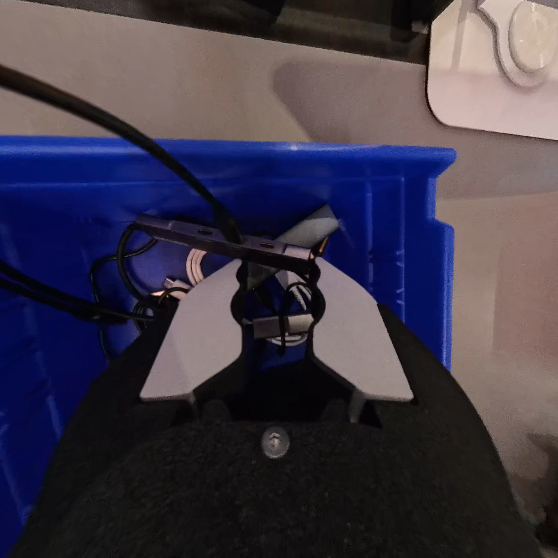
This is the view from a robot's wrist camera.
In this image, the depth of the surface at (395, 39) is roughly 19.9cm.
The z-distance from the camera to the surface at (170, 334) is 7.9cm.
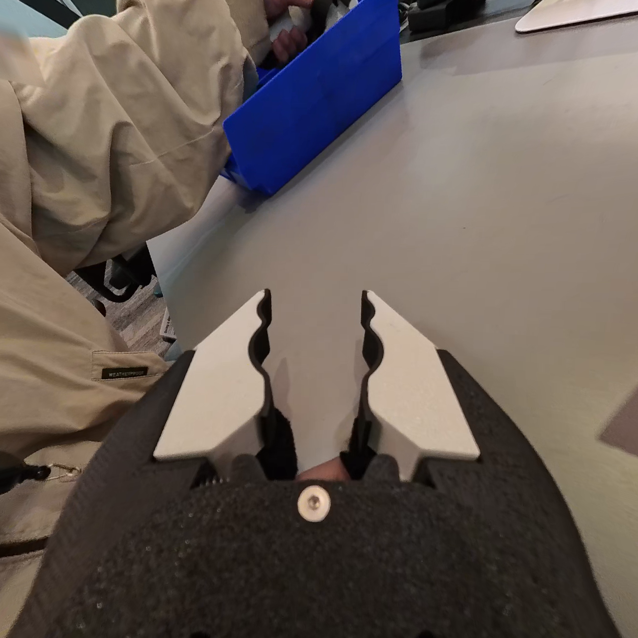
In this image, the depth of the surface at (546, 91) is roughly 24.3cm.
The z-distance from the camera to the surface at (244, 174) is 33.8cm.
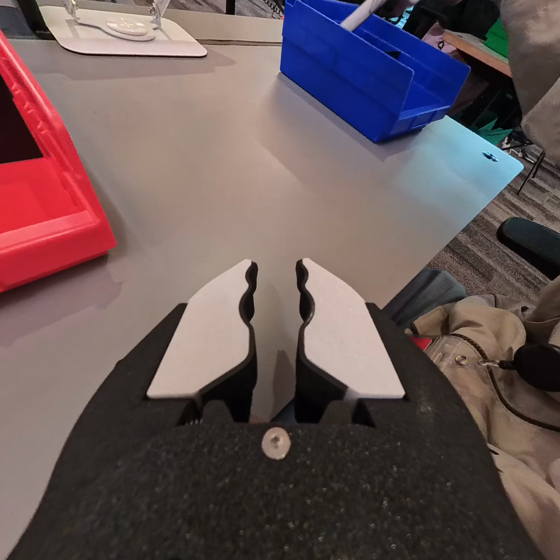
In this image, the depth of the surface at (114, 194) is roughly 22.5cm.
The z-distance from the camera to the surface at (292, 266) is 22.8cm.
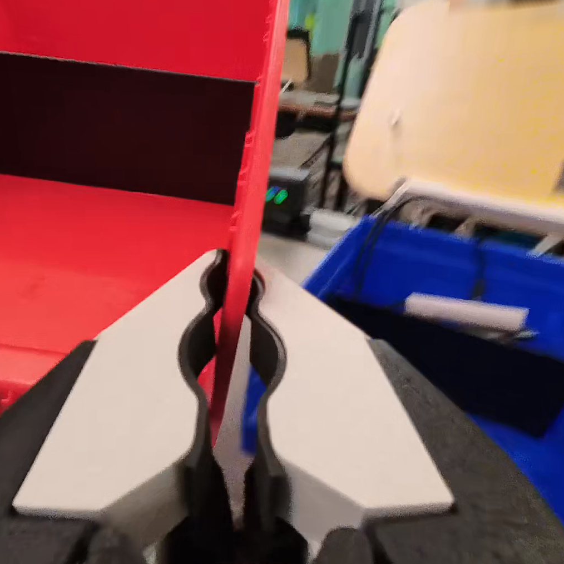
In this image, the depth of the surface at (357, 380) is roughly 8.6cm.
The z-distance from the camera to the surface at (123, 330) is 9.5cm.
